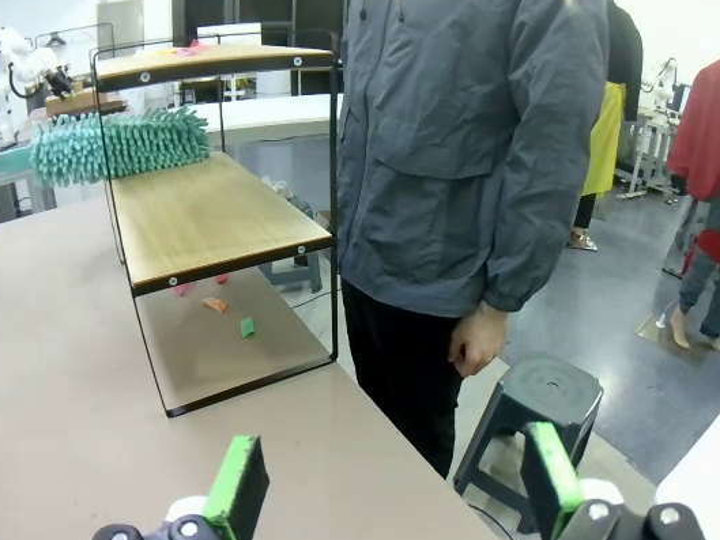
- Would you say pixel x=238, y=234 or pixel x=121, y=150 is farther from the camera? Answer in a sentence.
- Comparing how far pixel x=238, y=234 and pixel x=121, y=150 are from the camera, the farther is pixel x=121, y=150.
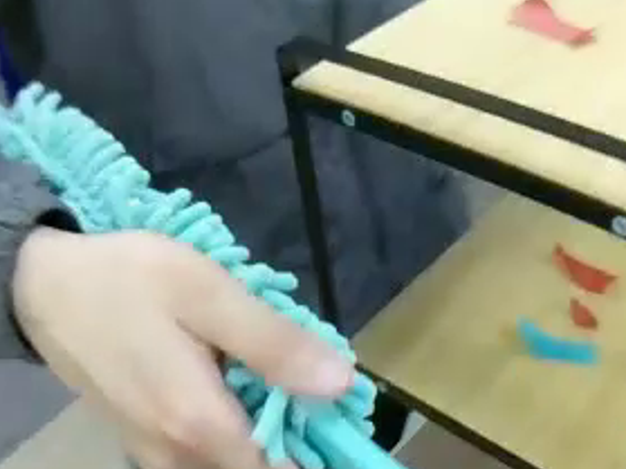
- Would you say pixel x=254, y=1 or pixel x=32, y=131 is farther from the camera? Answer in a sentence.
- Comparing how far pixel x=254, y=1 and pixel x=32, y=131 are from the camera, the farther is pixel x=254, y=1.
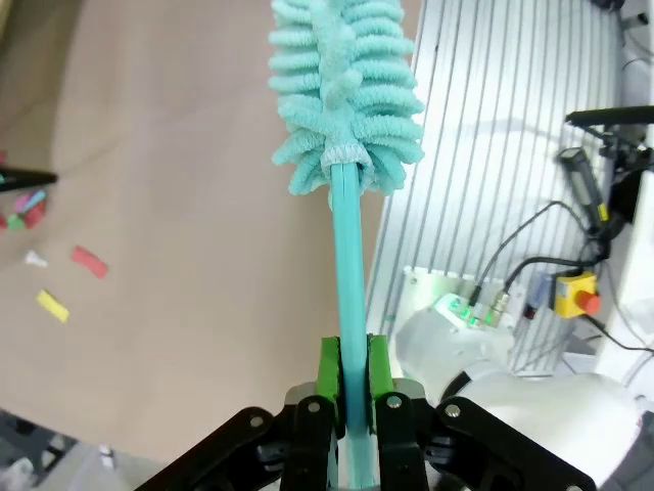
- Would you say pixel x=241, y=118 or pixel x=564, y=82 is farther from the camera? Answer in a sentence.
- Comparing how far pixel x=241, y=118 and pixel x=564, y=82 are from the camera, the farther is pixel x=564, y=82.
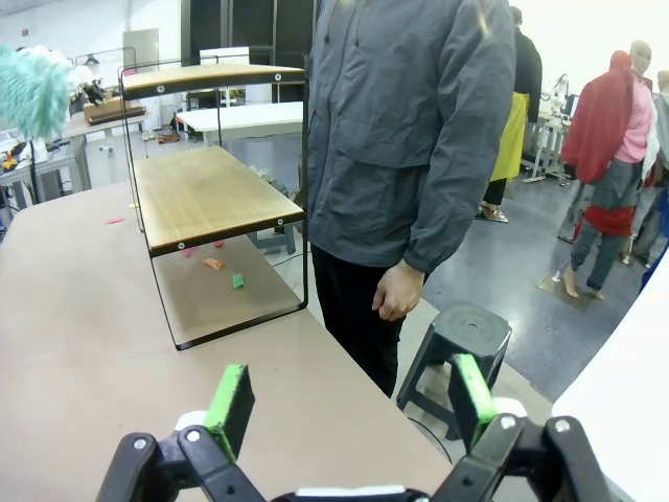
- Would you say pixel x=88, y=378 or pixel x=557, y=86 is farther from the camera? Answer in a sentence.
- Comparing how far pixel x=88, y=378 and pixel x=557, y=86 are from the camera, the farther is pixel x=557, y=86.
